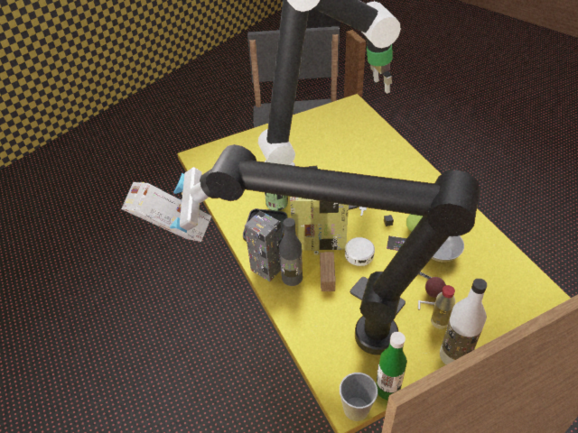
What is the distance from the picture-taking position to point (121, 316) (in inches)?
99.18

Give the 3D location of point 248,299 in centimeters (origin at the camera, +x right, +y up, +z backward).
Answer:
(-18.4, -37.8, -255.5)

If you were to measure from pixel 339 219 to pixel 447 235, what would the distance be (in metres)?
0.512

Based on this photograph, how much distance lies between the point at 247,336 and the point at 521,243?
4.638ft

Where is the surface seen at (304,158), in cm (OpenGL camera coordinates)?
(5.5, 20.2, -193.2)

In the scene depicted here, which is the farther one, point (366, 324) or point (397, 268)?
point (366, 324)

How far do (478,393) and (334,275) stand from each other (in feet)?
1.963

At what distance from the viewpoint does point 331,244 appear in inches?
64.09

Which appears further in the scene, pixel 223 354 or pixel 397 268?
pixel 223 354

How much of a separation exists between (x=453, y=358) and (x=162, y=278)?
1655mm

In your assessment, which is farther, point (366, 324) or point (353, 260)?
point (353, 260)

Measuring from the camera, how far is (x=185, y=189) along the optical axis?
129.6cm

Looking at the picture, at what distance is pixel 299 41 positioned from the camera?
1.511 m

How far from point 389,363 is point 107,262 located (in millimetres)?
1880

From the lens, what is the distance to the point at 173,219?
1.311 m

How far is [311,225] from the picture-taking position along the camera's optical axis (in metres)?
1.566

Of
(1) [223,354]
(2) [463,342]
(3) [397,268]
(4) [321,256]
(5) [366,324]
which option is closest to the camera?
(3) [397,268]

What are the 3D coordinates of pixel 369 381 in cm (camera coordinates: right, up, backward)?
(18.3, -37.4, -126.1)

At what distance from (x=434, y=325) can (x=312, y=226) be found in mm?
425

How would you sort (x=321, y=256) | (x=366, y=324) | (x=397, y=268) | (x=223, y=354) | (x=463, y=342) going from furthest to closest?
(x=223, y=354) > (x=321, y=256) > (x=366, y=324) > (x=463, y=342) > (x=397, y=268)

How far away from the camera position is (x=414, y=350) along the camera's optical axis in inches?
55.39

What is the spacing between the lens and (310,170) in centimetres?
112.3

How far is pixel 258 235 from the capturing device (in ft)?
4.758
